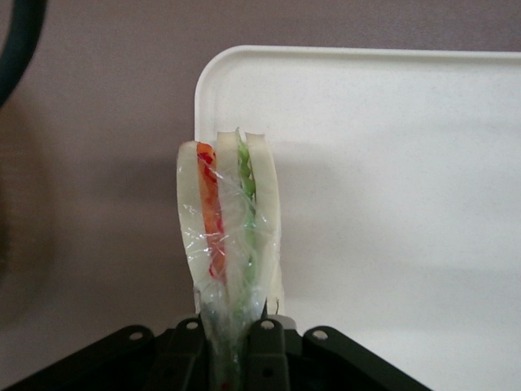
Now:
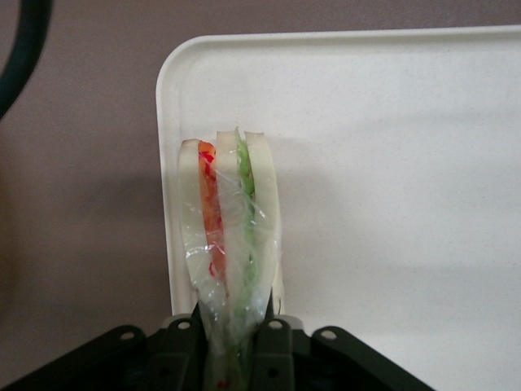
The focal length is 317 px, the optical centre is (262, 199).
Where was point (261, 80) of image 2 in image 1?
[294, 89]
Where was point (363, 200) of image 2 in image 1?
[382, 207]
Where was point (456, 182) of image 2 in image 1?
[472, 195]
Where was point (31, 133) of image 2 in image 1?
[74, 125]
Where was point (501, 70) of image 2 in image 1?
out of view
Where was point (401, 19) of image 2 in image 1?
[433, 38]
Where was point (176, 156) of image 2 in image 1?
hidden
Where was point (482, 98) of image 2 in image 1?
[504, 119]
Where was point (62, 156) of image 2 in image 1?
[101, 148]
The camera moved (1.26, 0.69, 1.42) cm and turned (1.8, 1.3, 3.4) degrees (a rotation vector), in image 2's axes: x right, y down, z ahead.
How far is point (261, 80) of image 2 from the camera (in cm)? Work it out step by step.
In image 1: (294, 89)
Lens distortion: small
With the camera's turn undone = (294, 89) rotated by (-1.8, -1.3, -3.4) degrees = (280, 99)
Parallax in x = 280 - 261 = 19 px
Pixels from centre = 280 - 262 = 18 px
Depth = (focal length · move right - pixels from centre · move ahead) / parallax = (317 · 1.26 - 18 · 1.42) / 19 = (399.42 - 25.56) / 19 = 373.86 / 19 = 19.7 cm
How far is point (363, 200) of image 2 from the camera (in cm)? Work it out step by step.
In image 1: (382, 207)
Lens distortion: small
With the camera's turn undone = (382, 207) rotated by (-1.8, -1.3, -3.4) degrees = (375, 210)
Parallax in x = 375 - 363 = 12 px
Pixels from centre = 375 - 262 = 113 px
Depth = (focal length · move right - pixels from centre · move ahead) / parallax = (317 · 1.26 - 113 · 1.42) / 12 = (399.42 - 160.46) / 12 = 238.96 / 12 = 19.9 cm
